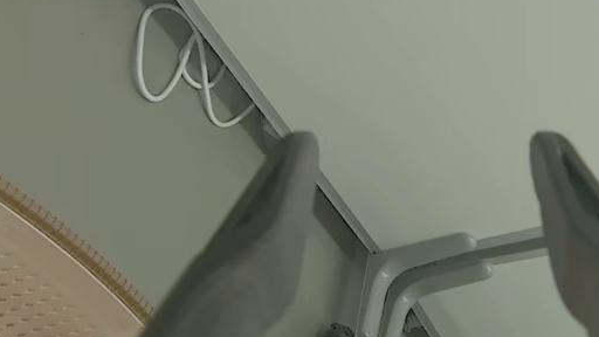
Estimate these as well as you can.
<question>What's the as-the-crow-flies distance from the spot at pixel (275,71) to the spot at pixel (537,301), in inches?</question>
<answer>23.9 inches.</answer>
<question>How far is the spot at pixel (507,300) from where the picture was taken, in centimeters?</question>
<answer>98.8 centimeters.</answer>
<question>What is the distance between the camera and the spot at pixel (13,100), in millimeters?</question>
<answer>624 millimeters.</answer>
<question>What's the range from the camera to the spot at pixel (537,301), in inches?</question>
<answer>38.1 inches.</answer>
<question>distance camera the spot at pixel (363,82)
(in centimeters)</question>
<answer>75.5 centimeters.</answer>
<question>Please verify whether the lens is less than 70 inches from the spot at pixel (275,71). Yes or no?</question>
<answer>Yes.</answer>
